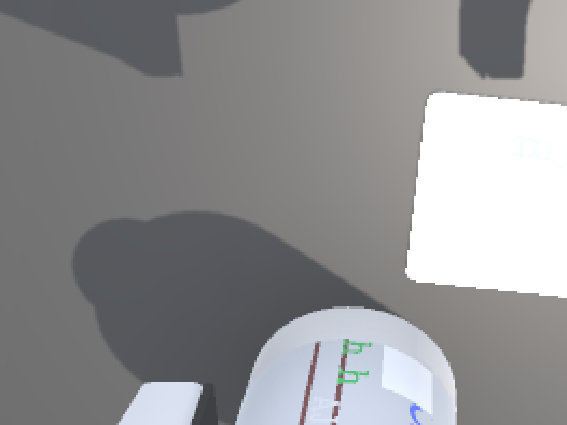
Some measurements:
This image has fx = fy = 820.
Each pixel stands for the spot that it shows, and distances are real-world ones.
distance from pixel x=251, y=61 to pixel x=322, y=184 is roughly 0.037 metres
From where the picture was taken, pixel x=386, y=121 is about 0.203 metres away.
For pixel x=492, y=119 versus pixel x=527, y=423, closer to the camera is pixel x=492, y=119.
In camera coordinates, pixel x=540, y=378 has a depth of 0.231 metres.
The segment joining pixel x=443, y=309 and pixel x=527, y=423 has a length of 0.047 metres.
